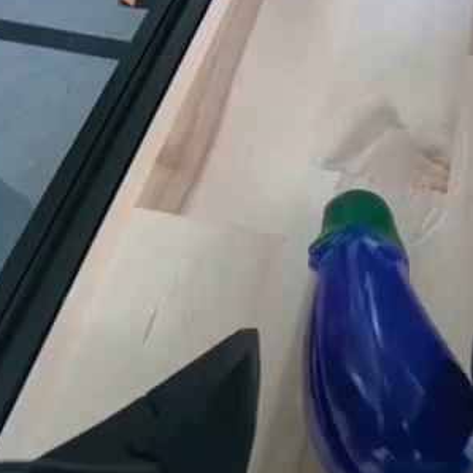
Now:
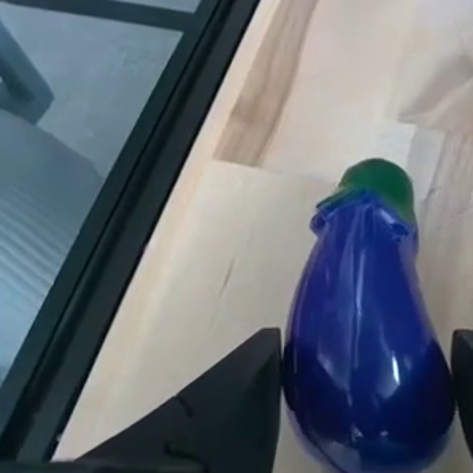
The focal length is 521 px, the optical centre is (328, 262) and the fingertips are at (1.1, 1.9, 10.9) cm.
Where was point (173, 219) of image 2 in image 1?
[98, 262]
